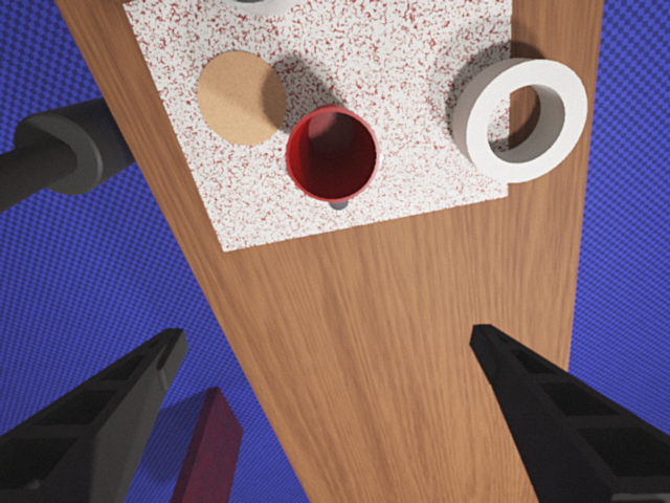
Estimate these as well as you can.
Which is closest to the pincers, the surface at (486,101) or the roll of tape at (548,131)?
The surface at (486,101).
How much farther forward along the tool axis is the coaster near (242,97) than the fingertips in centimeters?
Roughly 33.0 centimetres.
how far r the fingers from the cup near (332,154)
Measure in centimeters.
Roughly 33.2 centimetres.
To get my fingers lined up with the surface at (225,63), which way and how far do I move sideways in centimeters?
Left 10.2 centimetres.
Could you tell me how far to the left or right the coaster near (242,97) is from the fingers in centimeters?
Left 8.9 centimetres.
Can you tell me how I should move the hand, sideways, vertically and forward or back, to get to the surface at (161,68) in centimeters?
Left 16.8 centimetres; up 7.3 centimetres; forward 33.3 centimetres.
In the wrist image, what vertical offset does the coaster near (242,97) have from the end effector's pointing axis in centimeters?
Up 4.5 centimetres.
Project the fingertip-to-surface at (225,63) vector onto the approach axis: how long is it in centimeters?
Roughly 32.8 centimetres.
